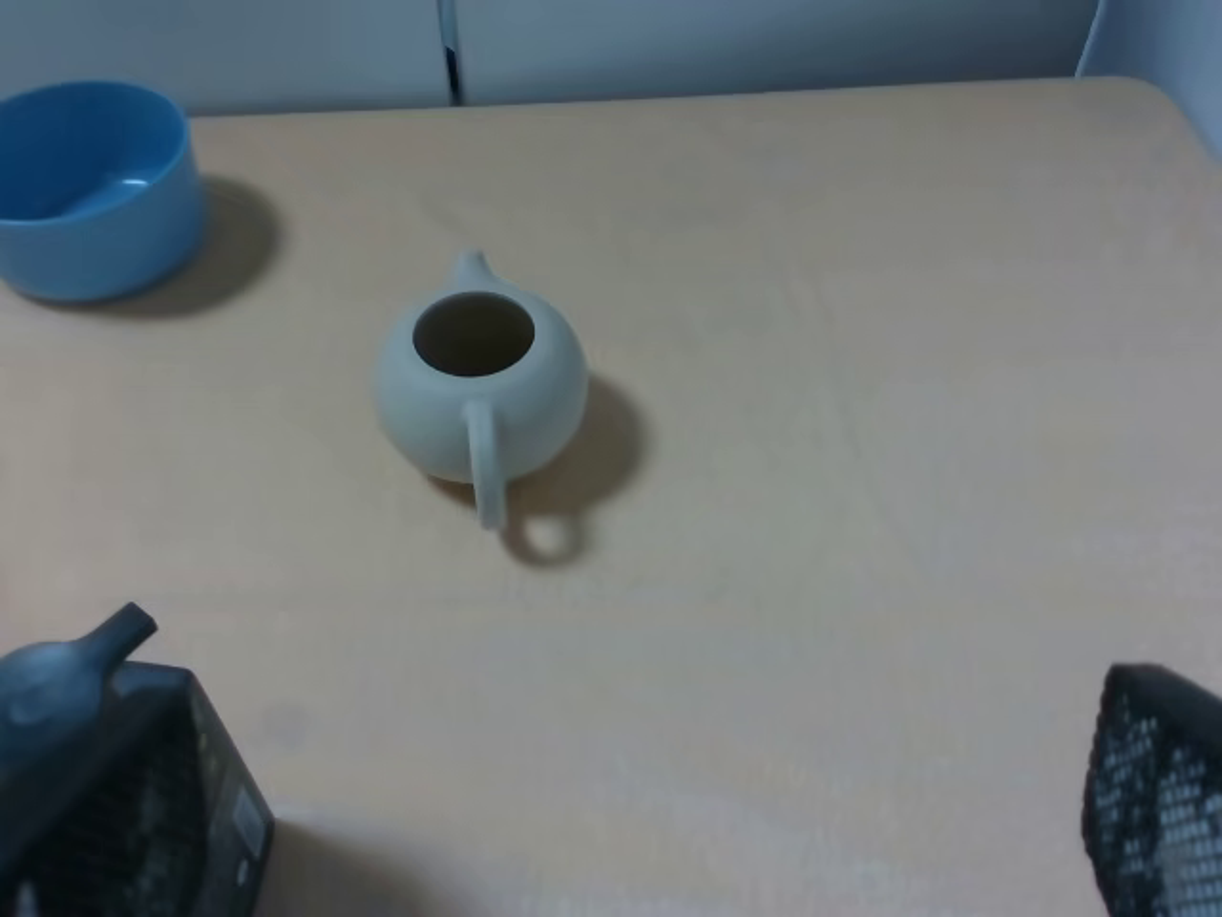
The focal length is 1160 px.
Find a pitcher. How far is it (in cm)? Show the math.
Position in the image: (482, 381)
Endpoints: (414, 467), (551, 307)
Size in the image = √((551 − 414)² + (467 − 307)²) = 211 px
Physical size ≈ 8.3 cm
Depth = focal length × physical size / size in the image = 1160 × 8.3 / 211 = 45.6 cm
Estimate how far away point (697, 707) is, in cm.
41.5
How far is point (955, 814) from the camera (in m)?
0.39
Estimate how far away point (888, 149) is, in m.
0.63
